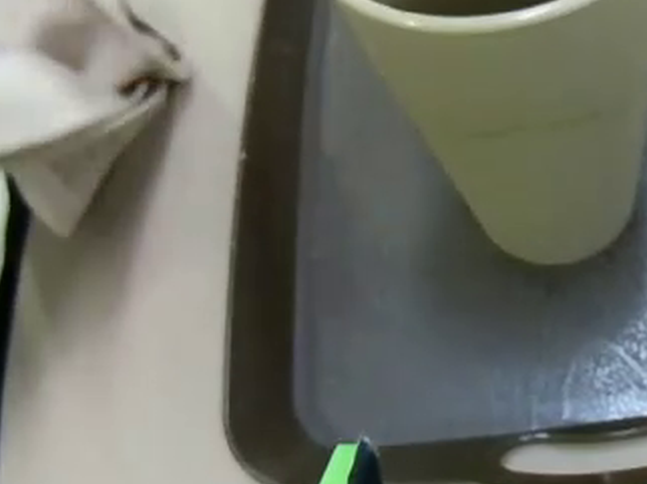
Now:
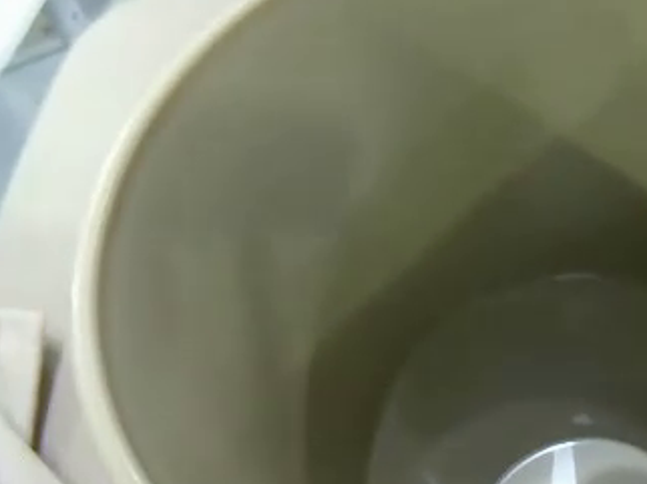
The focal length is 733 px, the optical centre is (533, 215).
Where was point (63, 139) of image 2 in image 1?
out of view
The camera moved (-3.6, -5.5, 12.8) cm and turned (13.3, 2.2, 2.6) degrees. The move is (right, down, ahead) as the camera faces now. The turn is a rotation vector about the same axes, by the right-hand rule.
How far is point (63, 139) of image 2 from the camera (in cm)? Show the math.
Same point in image 1: out of view, so can't triangulate
Depth by eye: about 33.2 cm
